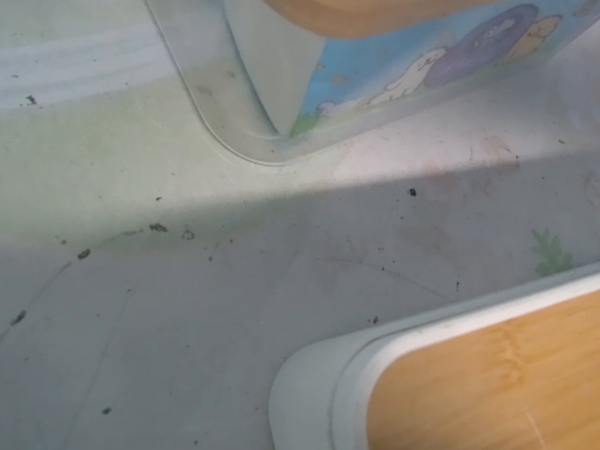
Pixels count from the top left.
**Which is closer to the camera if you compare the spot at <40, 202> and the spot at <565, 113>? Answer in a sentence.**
Looking at the spot at <40, 202> and the spot at <565, 113>, the camera sits closer to the spot at <40, 202>.

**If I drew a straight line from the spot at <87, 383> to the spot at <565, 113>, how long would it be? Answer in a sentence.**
The Euclidean distance from the spot at <87, 383> to the spot at <565, 113> measures 8.8 inches.

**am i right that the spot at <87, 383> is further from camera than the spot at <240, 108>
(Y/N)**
N

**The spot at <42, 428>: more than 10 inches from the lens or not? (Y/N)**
N

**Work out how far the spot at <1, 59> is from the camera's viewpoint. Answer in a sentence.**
Along the camera's viewing axis, the spot at <1, 59> is 6.0 inches out.

